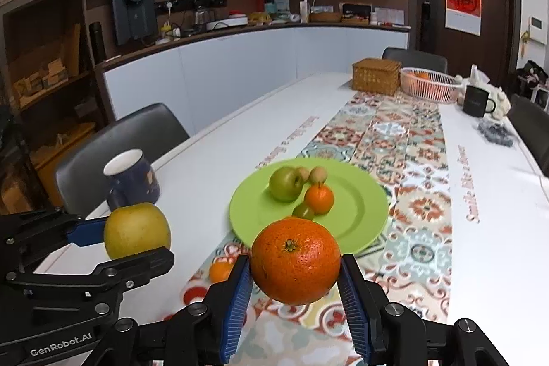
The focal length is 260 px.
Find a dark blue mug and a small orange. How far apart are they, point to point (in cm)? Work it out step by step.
Dark blue mug: at (129, 173), depth ≈ 33.5 cm
Small orange: at (320, 197), depth ≈ 33.3 cm
Difference in the image plane ≈ 29.2 cm
Depth difference = 33.5 - 33.3 = 0.2 cm
Straight-line distance = √(difference in the image plane² + depth difference²) = √(29.2² + 0.2²) = 29.2 cm
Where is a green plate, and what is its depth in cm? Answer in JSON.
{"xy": [356, 218], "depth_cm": 33.6}
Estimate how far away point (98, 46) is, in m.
0.77
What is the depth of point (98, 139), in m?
0.44
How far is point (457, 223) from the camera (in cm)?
32.2
